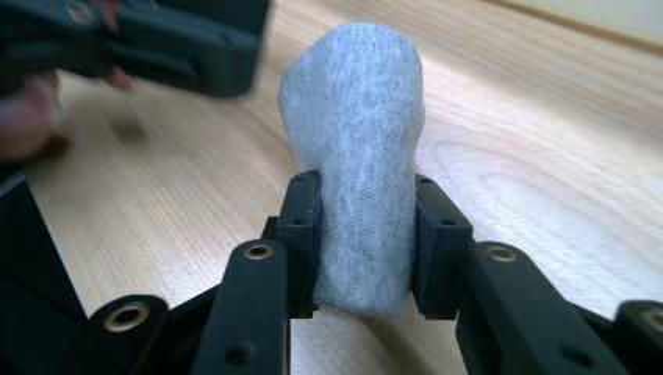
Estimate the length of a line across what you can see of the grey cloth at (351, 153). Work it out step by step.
Actual size ≈ 6.6 cm
Opposite edges: (351, 24), (351, 310)
Apparent size = 310 - 24 = 286 px
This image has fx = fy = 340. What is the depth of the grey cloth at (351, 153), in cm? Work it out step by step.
Distance from the camera = focal length × actual size / apparent size = 340 × 6.6 / 286 = 7.8 cm
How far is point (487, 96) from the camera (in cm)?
13.6
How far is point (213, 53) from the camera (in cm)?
10.2
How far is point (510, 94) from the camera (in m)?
0.134
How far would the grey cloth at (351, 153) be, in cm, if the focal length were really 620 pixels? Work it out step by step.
Distance from the camera = focal length × actual size / apparent size = 620 × 6.6 / 286 = 14.3 cm
